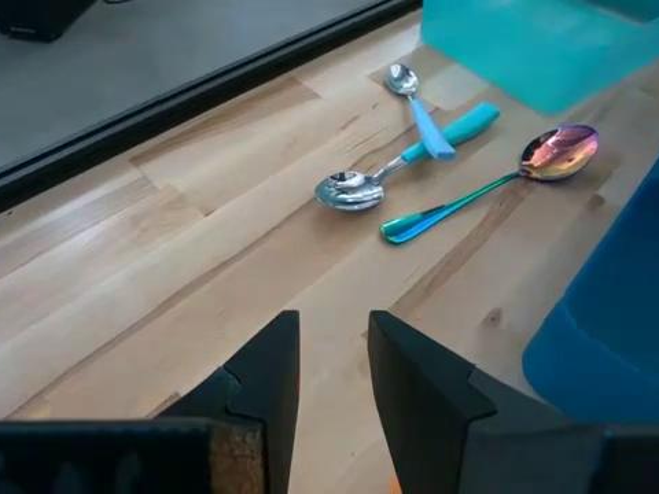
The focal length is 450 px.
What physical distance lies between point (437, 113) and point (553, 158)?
0.104 metres

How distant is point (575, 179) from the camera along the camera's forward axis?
0.359m

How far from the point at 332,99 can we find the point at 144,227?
20.3cm

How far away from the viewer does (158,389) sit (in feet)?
0.745

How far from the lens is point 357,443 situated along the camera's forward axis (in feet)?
0.724

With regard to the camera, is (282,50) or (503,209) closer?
(503,209)

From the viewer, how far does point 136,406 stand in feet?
0.722

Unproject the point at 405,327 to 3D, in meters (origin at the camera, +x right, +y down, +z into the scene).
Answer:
(0.016, 0.017, 0.096)

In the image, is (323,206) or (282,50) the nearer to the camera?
(323,206)

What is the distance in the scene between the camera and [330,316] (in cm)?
26.4

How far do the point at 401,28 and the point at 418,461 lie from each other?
0.495 metres

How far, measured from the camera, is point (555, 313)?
0.712ft

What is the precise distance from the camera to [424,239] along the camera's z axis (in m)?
0.307

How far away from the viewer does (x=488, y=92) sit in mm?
424

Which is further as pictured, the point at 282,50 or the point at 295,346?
the point at 282,50

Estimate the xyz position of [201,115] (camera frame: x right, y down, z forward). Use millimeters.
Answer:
(-109, -111, 368)

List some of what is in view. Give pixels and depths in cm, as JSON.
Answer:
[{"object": "iridescent spoon", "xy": [497, 185], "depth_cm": 34.3}]

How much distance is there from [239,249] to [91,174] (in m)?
0.134
